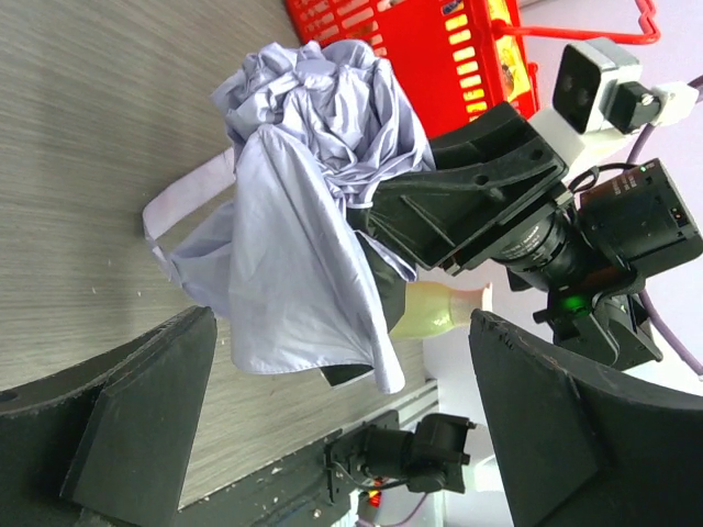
would 8 cm of forward travel leave the gripper short of the fabric near column 323, row 125
1) Yes
2) No
1
What side-to-side motion aligns the claw with the fabric near column 323, row 125 in cm?
1.0 cm left.
how far is the red basket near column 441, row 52 away from the gripper tips
1) 43.6 cm
2) 13.5 cm
3) 24.2 cm
1
